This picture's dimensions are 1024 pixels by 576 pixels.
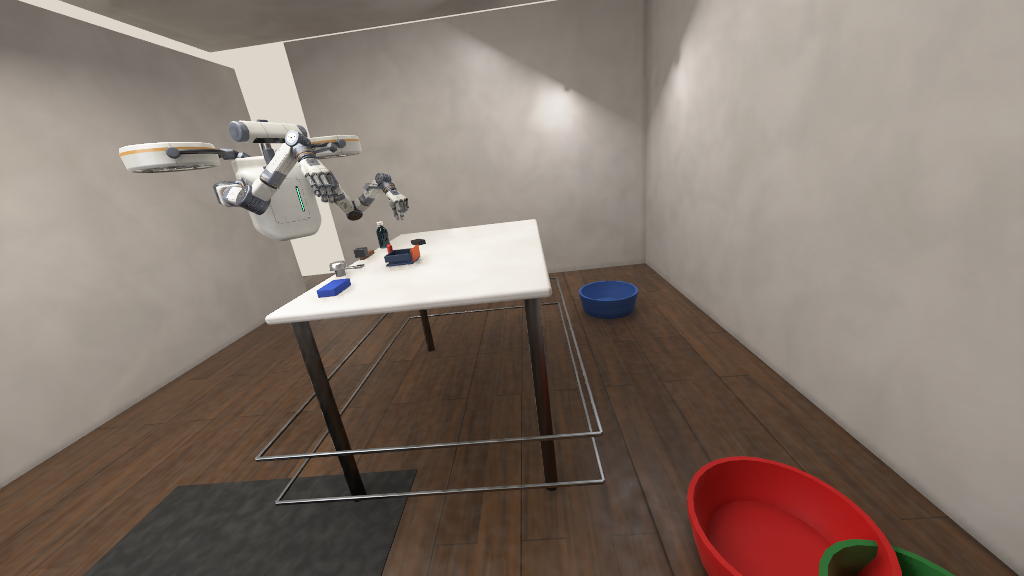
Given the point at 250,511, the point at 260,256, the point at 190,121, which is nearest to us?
the point at 250,511

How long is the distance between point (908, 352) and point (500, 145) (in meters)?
2.963

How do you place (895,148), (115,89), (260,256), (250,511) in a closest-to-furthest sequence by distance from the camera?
1. (895,148)
2. (250,511)
3. (115,89)
4. (260,256)

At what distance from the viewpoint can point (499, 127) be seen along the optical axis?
323.8 cm

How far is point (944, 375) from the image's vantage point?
1.017 meters

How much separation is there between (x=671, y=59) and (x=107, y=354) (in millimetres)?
4049

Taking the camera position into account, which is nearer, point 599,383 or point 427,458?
point 427,458

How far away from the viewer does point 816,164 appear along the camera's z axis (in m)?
1.386

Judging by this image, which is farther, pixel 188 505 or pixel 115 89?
pixel 115 89

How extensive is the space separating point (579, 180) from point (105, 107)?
3.339 meters

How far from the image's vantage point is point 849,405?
1.348 metres

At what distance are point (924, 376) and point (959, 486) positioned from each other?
30.1 centimetres

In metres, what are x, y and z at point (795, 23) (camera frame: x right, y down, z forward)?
(1.119, -1.044, 1.418)

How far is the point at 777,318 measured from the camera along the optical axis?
1.704m

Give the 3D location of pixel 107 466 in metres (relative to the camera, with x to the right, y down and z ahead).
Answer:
(-1.900, 0.838, 1.686)

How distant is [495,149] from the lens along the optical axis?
330.1cm

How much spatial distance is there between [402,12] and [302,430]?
3.140 m

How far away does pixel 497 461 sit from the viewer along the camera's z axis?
4.713 ft

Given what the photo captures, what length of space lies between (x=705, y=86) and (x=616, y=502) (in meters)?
2.278

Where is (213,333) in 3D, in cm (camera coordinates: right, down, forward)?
(-230.5, 35.1, 277.2)

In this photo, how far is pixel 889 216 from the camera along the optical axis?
44.34 inches

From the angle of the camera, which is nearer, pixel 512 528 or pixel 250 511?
pixel 512 528

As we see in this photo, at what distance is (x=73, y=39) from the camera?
6.808 ft
